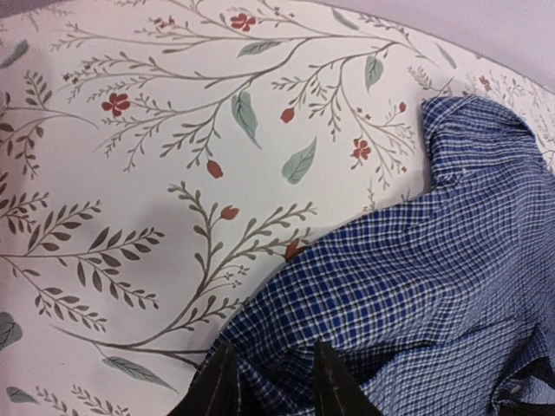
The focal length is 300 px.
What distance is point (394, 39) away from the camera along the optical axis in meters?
0.20

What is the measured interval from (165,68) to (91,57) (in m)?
0.05

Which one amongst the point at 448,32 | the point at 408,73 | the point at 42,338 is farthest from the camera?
the point at 448,32

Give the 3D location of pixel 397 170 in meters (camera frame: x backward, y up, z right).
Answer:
(-0.177, 0.022, 0.078)

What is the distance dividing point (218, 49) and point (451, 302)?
0.20 meters

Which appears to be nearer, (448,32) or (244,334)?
(244,334)

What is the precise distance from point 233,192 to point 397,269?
0.10 metres

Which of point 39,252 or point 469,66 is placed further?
point 469,66

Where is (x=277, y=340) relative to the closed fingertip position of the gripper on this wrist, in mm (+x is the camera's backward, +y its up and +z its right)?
(-30, -10, 1)

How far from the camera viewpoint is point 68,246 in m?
0.12

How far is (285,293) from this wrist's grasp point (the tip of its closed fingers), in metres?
0.04

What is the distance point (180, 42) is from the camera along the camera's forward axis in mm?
150

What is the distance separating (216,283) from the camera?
140 millimetres

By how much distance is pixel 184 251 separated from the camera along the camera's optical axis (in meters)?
0.14

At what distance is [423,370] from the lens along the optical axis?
0.15 m

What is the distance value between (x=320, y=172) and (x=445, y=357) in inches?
5.84

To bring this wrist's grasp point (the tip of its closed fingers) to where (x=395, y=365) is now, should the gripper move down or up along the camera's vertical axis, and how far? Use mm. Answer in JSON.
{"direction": "down", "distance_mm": 39}

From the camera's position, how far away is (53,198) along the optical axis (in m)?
0.12

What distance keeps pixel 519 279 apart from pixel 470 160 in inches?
4.90

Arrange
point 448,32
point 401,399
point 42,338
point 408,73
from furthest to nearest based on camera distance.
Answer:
point 448,32
point 408,73
point 401,399
point 42,338

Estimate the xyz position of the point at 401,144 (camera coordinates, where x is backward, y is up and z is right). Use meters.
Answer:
(-0.181, 0.040, 0.084)

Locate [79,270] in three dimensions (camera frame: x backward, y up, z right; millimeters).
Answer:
(-122, -33, -97)

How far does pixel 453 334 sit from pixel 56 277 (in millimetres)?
233

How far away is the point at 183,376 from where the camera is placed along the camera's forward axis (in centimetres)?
12.9

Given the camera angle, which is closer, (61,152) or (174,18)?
(61,152)

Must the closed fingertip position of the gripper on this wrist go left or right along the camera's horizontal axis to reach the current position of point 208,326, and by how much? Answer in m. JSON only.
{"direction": "left", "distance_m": 0.033}

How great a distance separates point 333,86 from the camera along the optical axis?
6.79 inches
